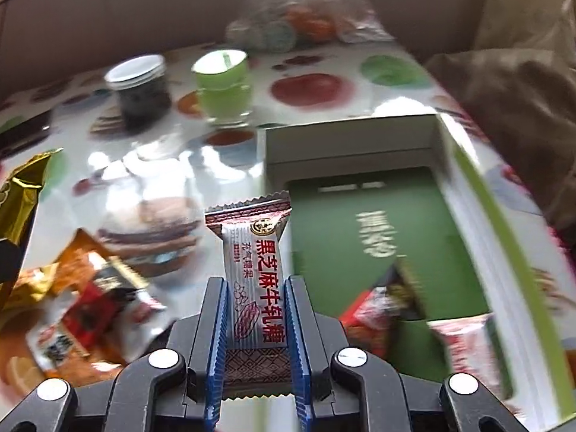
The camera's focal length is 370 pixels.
Side to side, the width of the green-lidded jar is about 5 centimeters.
Measured from the camera, the green-lidded jar is 34 centimeters away.
